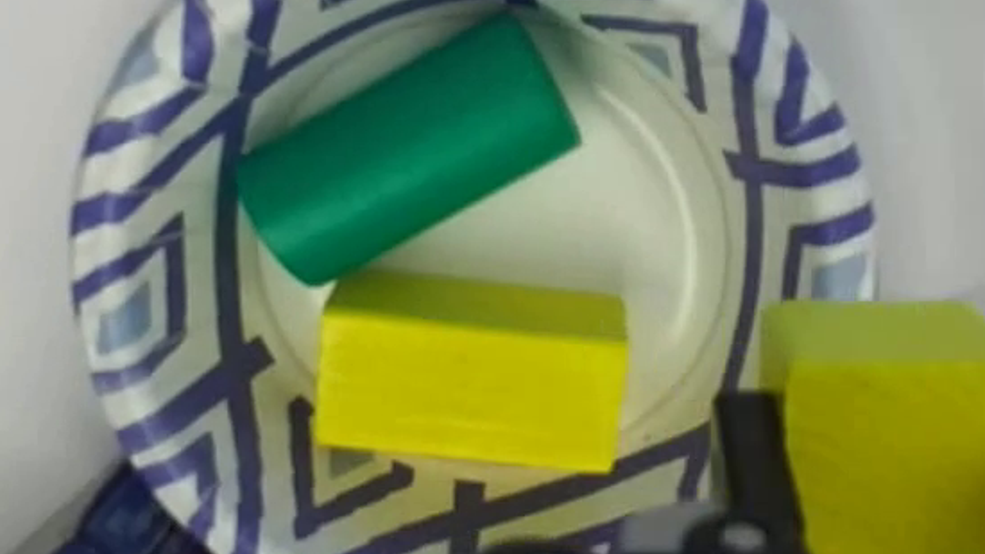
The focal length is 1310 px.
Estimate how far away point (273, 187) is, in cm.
25.1
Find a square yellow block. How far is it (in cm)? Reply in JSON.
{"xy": [908, 476], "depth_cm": 15.7}
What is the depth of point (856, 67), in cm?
27.7
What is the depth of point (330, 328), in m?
0.26
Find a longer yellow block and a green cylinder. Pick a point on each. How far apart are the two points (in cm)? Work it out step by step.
Longer yellow block: pixel (470, 379), depth: about 26.4 cm
Green cylinder: pixel (407, 146), depth: about 24.8 cm
Difference across the image: about 4.6 cm
Depth difference = 26.4 - 24.8 = 1.6 cm
Total distance = sqrt(difference across the image^2 + depth difference^2) = sqrt(4.6^2 + 1.6^2) = 4.9 cm
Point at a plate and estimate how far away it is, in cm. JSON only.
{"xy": [599, 221], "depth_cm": 28.1}
